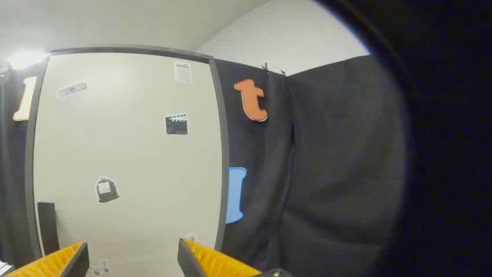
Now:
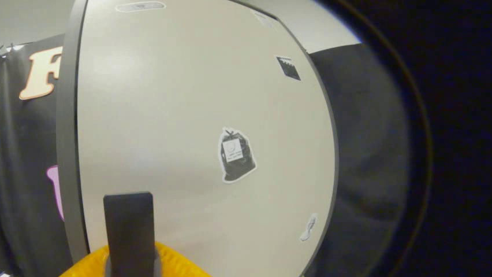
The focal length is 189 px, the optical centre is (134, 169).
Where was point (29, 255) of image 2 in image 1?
[11, 244]
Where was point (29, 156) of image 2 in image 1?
[18, 167]
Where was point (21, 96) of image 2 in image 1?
[14, 117]
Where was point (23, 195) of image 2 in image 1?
[11, 197]
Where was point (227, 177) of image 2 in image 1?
[100, 200]
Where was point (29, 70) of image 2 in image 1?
[22, 93]
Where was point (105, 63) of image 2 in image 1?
[48, 135]
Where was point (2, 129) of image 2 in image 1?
out of view
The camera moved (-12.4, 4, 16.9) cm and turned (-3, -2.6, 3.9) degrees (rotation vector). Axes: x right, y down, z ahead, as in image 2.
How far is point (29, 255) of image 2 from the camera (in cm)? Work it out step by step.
Match in image 1: (11, 244)
Lens distortion: too large to triangulate
Depth by eye ~ 61.6 cm
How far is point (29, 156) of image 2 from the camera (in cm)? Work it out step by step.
Match in image 1: (18, 167)
Lens distortion: too large to triangulate
Depth by eye ~ 63.6 cm
